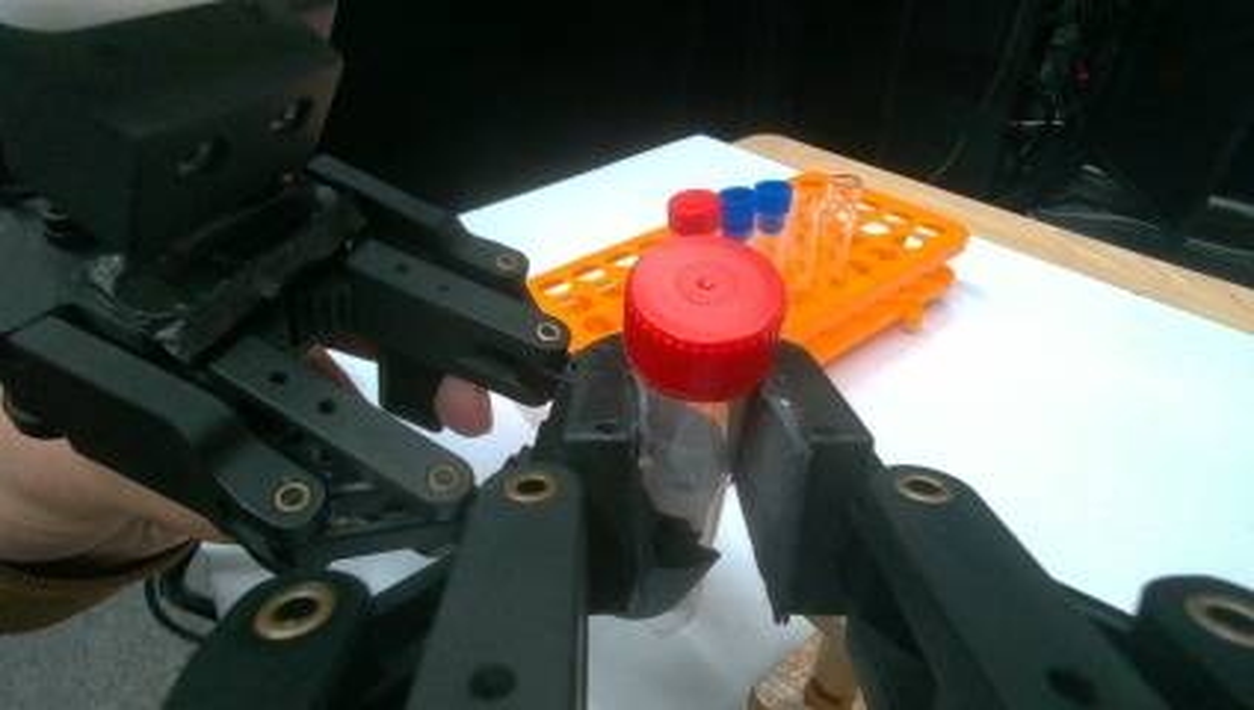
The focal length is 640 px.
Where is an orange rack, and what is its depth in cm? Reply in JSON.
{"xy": [894, 276], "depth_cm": 33.8}
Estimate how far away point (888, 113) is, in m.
1.473
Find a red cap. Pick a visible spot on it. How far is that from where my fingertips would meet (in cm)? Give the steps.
Where the fingertips would meet: pixel (676, 403), depth ≈ 11.2 cm
Red cap: pixel (702, 318), depth ≈ 6.5 cm
Ahead = object depth − fingertip depth = 6.5 − 11.2 = -4.7 cm
Right of the fingertips ≈ -0.1 cm
Down from the fingertips ≈ -1.2 cm
Total distance = √(ahead² + right² + down²) = √((-4.7)² + (-0.1)² + (-1.2)²) = 4.9 cm
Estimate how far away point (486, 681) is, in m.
0.049
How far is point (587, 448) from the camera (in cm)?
7.6
